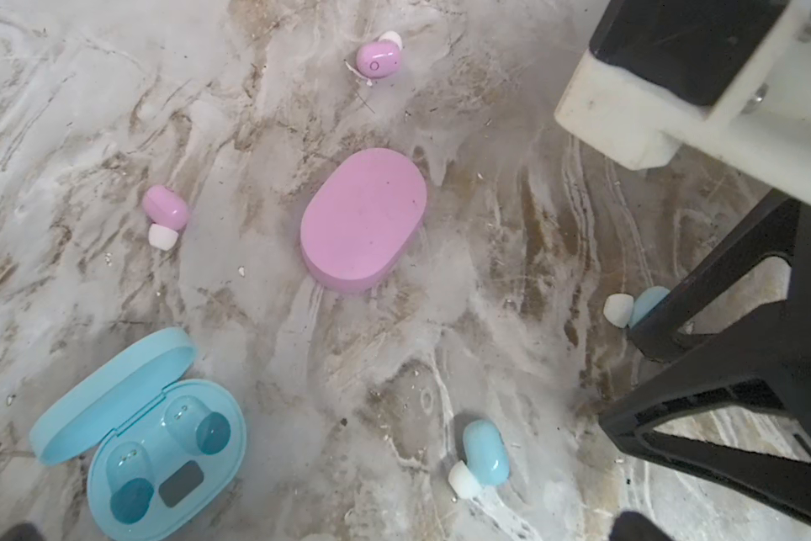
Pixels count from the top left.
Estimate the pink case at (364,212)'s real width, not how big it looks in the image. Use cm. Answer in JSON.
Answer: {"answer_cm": 4.1}
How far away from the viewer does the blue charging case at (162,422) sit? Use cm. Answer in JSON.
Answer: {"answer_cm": 20.6}
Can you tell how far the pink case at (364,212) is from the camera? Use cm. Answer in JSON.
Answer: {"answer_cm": 22.6}
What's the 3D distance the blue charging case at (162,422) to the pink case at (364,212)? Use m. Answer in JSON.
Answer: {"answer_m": 0.106}
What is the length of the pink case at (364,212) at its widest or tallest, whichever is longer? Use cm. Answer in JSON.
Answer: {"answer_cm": 6.1}
